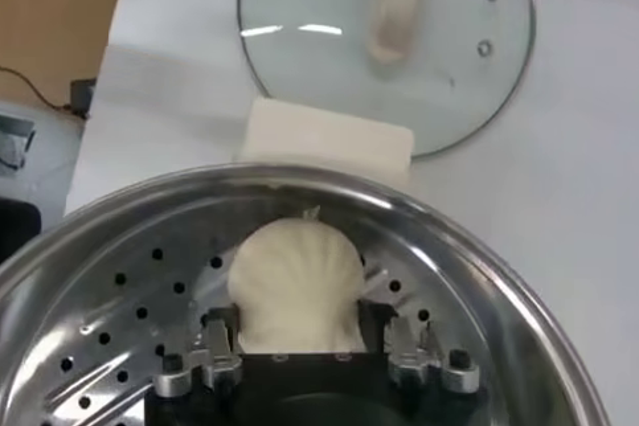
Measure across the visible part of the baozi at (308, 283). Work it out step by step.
True size ≈ 7.4 cm
Edge pixels: (228, 283), (365, 283)
Apparent size = 365 − 228 = 137 px
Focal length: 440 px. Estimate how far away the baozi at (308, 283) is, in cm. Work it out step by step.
Depth = focal length × true size / apparent size = 440 × 7.4 / 137 = 23.8 cm
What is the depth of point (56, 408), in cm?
23.7
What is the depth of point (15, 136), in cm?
94.5
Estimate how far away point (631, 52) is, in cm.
41.3
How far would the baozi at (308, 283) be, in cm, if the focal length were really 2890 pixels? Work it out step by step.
Depth = focal length × true size / apparent size = 2890 × 7.4 / 137 = 156.1 cm
